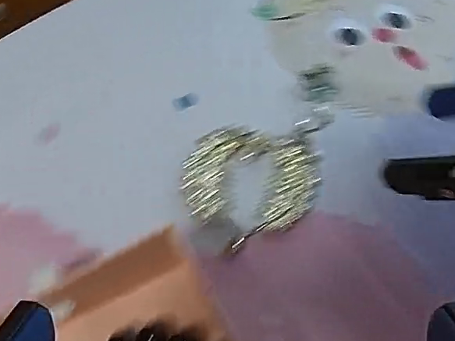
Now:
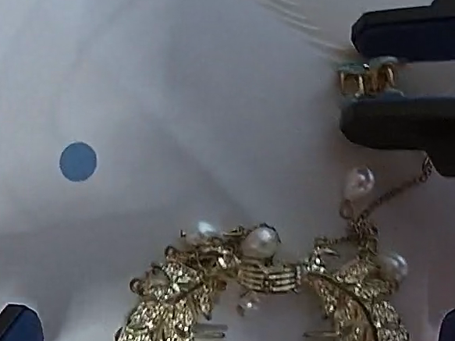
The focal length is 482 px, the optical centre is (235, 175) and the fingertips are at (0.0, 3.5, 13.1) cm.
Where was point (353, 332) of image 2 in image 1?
[291, 175]
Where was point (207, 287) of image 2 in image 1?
[229, 149]
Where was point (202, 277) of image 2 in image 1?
[228, 144]
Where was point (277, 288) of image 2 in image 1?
[259, 154]
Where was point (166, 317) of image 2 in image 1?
[208, 155]
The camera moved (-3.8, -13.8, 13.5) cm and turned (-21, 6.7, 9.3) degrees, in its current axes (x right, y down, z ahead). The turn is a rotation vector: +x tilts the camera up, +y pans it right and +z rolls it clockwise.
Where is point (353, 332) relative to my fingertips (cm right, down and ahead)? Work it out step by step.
Same point in image 1: (291, 175)
Lens distortion: significant, but it mostly cancels in the depth
Corrected for the turn = (291, 175) rotated by (21, -6.7, -9.3) degrees = (220, -14)
Parallax in y = -14 - 332 = -346 px
Pixels from centre = -14 - 175 = -189 px
Depth = (focal length × move down - pixels from centre × move ahead) / parallax = (482 × (-13.8) - (-189) × 13.5) / (-346) = (-6651.6 - (-2551.5)) / (-346) = -4100.1 / (-346) = 11.9 cm
Right of the camera ≈ 3.1 cm
Down from the camera ≈ 4.1 cm
From the fingertips = (right, down, depth) - fingertips = (3.1, 4.1, 11.9) - (0.0, 3.5, 13.1) = (3.1, 0.6, -1.2) cm
Between the fingers? maybe
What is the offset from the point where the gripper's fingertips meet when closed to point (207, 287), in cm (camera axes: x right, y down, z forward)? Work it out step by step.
Same point in image 1: (229, 149)
Lens distortion: small
Corrected for the turn = (229, 149) rotated by (21, -6.7, -9.3) degrees = (149, -35)
Parallax in y = -35 - 287 = -322 px
Pixels from centre = -35 - 175 = -210 px
Depth = (focal length × move down - pixels from centre × move ahead) / parallax = (482 × (-13.8) - (-210) × 13.5) / (-322) = (-6651.6 - (-2835)) / (-322) = -3816.6 / (-322) = 11.9 cm
Right of the camera = (x - centre x) × depth / focal length = (207 - 235) × 11.9 / 482 = -0.7 cm
Down from the camera = (y - centre y) × depth / focal length = (287 - 175) × 11.9 / 482 = 2.8 cm
From the fingertips = (right, down, depth) - fingertips = (-0.7, 2.8, 11.9) - (0.0, 3.5, 13.1) = (-0.7, -0.7, -1.2) cm
Between the fingers? yes
